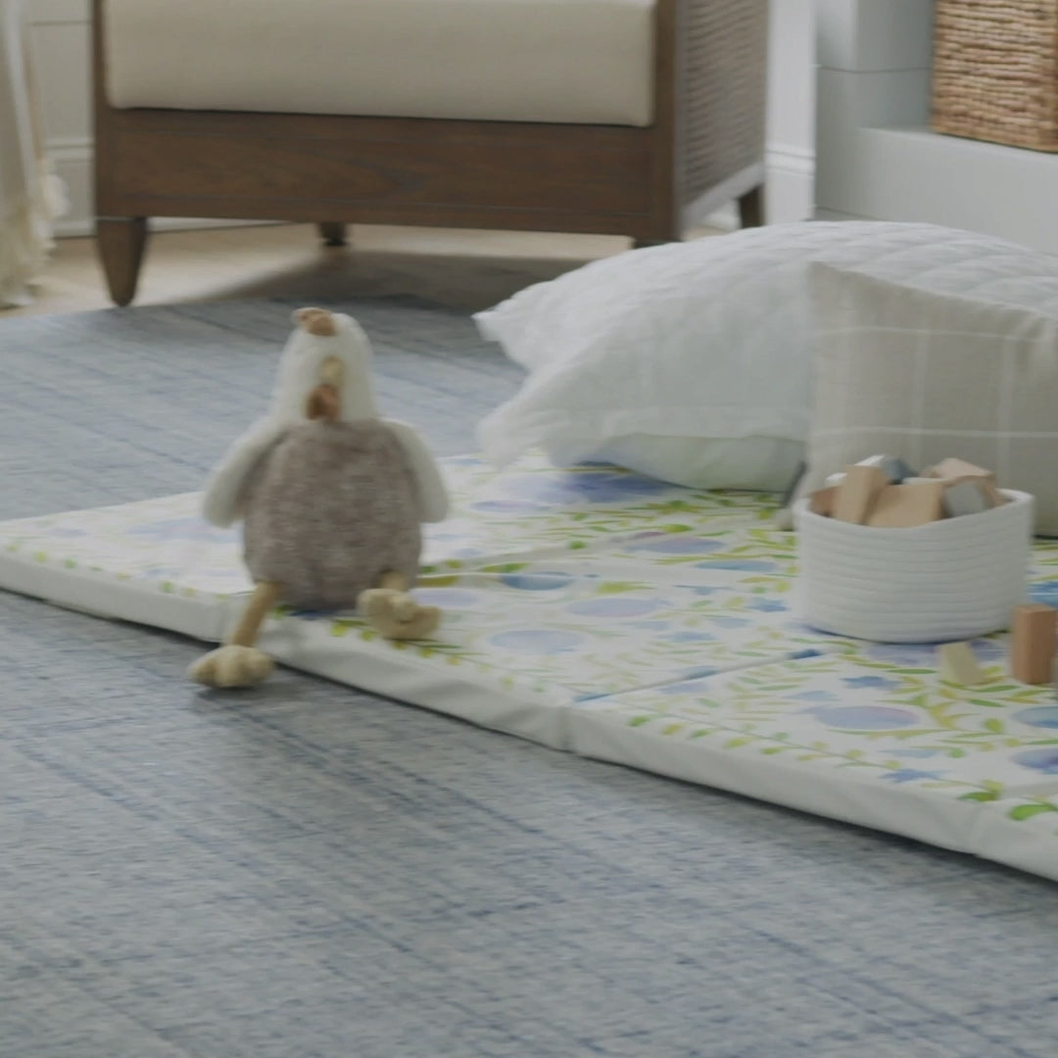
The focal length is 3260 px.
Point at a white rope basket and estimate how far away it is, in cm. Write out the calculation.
Location: (914, 574)
Edge pixels: (797, 585), (1027, 564)
Span in the image = √((1027 - 797)² + (585 - 564)²) = 231 px
Physical span ≈ 18.6 cm
Distance = focal length · physical span / span in the image = 3260 · 18.6 / 231 = 262.5 cm
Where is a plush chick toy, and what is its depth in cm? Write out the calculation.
Location: (324, 500)
Edge pixels: (264, 677), (346, 315)
Span in the image = √((346 - 264)² + (677 - 315)²) = 371 px
Physical span ≈ 30.7 cm
Distance = focal length · physical span / span in the image = 3260 · 30.7 / 371 = 269.8 cm
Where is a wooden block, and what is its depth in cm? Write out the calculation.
Location: (908, 505)
Edge pixels: (868, 516), (942, 497)
Span in the image = √((942 - 868)² + (516 - 497)²) = 76 px
Physical span ≈ 6.3 cm
Distance = focal length · physical span / span in the image = 3260 · 6.3 / 76 = 270.2 cm
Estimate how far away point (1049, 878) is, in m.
2.266
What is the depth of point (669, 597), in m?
2.790
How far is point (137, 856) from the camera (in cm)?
233.4
